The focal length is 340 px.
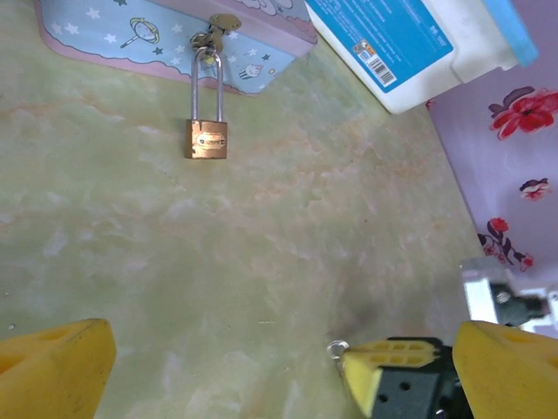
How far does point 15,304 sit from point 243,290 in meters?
0.122

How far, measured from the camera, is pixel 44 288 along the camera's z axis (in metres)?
0.154

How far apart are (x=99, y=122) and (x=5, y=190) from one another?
0.064m

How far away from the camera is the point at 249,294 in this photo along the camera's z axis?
0.751 ft

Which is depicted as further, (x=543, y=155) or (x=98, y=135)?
(x=543, y=155)

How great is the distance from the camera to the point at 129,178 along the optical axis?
201 millimetres

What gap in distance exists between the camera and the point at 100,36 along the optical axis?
195 millimetres

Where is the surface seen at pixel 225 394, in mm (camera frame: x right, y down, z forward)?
(-30, 105, 193)

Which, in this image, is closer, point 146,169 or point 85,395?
point 85,395

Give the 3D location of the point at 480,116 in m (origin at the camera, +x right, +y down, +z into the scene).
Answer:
(0.392, -0.180, 0.660)

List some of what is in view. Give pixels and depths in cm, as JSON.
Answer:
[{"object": "table", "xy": [262, 253], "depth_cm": 25.0}, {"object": "padlock", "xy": [207, 139], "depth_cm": 23.1}]

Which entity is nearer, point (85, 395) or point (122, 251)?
point (85, 395)

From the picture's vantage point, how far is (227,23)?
213 millimetres

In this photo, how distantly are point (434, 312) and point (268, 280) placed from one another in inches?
9.70

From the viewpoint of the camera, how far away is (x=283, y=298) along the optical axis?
248 mm

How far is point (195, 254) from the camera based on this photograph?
213 millimetres

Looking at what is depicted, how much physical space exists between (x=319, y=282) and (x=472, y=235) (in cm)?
41.6

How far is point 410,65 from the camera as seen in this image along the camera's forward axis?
446 millimetres
